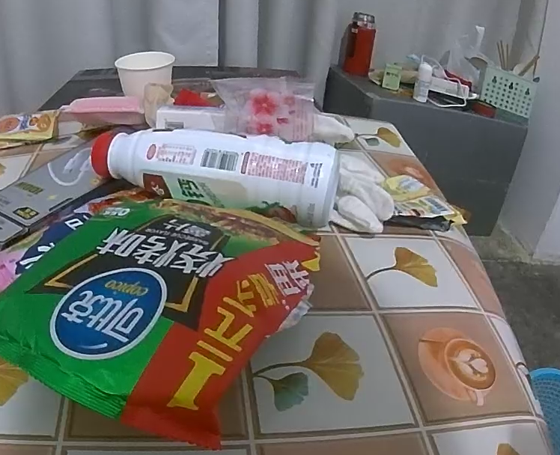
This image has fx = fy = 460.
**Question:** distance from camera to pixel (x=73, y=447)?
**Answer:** 0.198m.

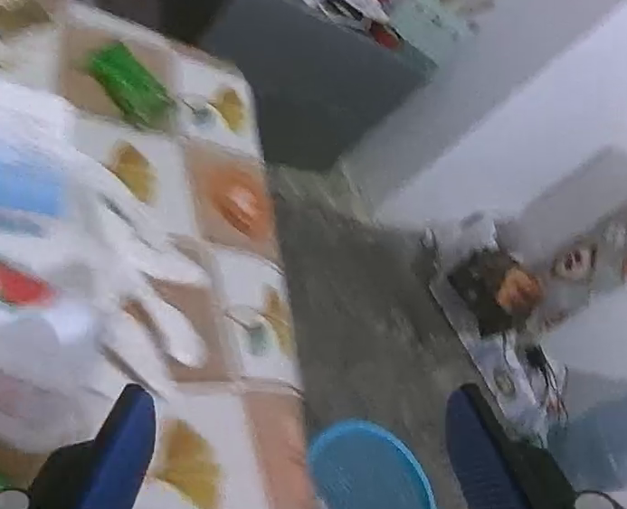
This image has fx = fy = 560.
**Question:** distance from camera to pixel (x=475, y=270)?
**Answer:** 1.393m.

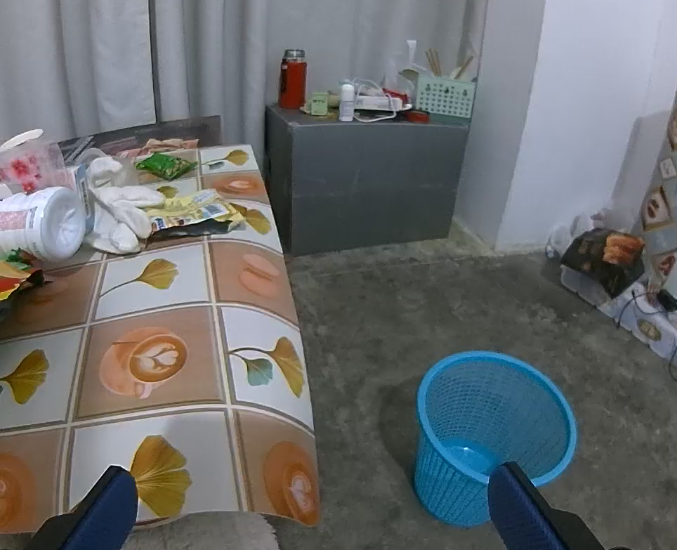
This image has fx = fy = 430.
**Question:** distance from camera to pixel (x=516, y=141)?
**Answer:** 1.234m.

